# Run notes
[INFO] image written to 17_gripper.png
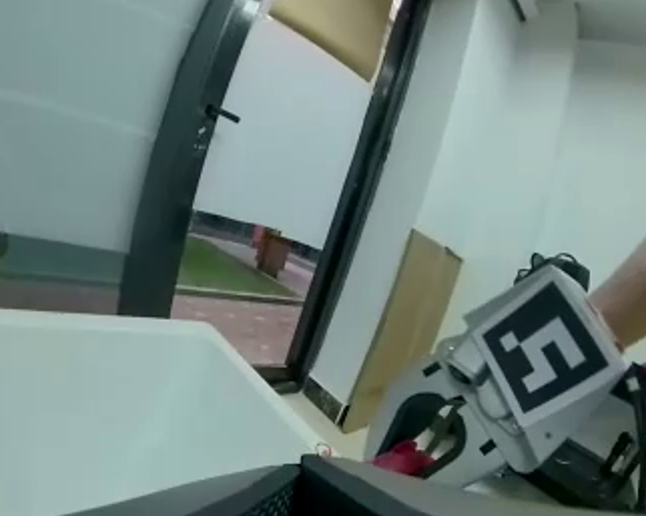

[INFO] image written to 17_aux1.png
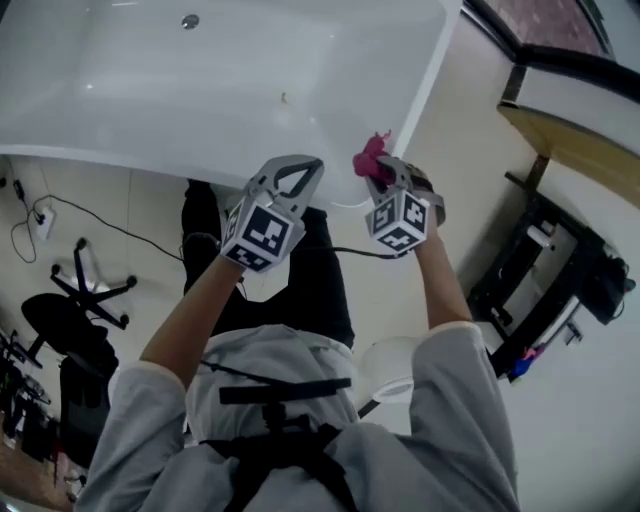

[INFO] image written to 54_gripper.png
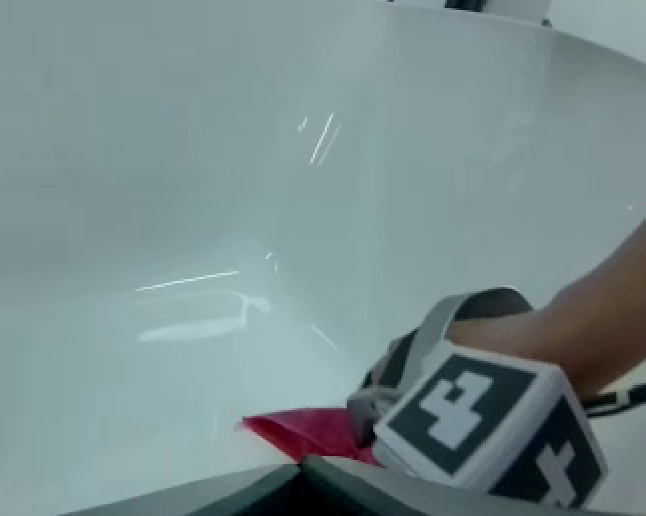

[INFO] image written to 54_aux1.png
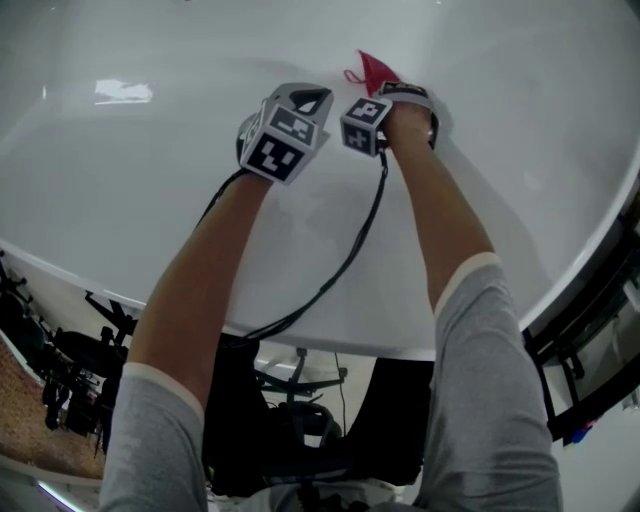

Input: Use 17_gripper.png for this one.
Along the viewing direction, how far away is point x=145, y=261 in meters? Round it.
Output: 0.92 metres
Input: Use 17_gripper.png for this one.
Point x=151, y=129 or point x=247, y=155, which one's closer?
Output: point x=151, y=129
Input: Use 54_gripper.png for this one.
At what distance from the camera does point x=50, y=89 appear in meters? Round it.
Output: 0.22 metres
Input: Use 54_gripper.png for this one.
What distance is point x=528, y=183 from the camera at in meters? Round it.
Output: 0.28 metres
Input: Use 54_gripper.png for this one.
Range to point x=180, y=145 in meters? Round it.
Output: 0.32 metres
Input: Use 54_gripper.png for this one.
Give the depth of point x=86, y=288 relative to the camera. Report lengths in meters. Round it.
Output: 0.30 metres
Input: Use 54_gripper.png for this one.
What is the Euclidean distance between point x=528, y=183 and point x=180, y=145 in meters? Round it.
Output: 0.37 metres
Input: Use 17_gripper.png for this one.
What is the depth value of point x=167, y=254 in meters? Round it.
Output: 0.97 metres
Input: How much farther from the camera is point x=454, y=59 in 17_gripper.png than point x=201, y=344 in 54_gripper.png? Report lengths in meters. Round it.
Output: 0.95 metres
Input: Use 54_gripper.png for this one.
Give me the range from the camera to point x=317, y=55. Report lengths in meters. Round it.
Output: 0.37 metres
